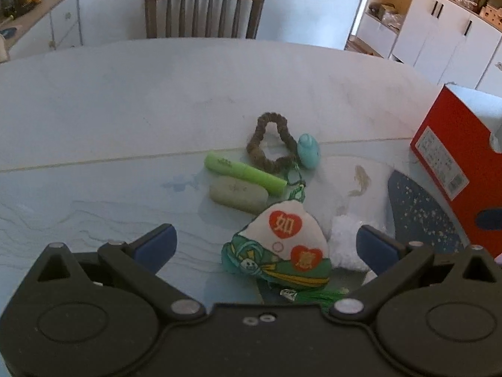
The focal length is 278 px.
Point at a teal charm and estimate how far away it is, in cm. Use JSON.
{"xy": [308, 151], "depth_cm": 27.7}
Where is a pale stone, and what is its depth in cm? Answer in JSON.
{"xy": [237, 193], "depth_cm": 23.5}
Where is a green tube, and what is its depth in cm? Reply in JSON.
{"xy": [244, 171], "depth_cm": 25.2}
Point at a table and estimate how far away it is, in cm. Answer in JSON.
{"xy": [126, 102], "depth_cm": 31.2}
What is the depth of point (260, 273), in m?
0.179
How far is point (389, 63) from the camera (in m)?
0.586
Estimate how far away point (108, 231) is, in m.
0.198
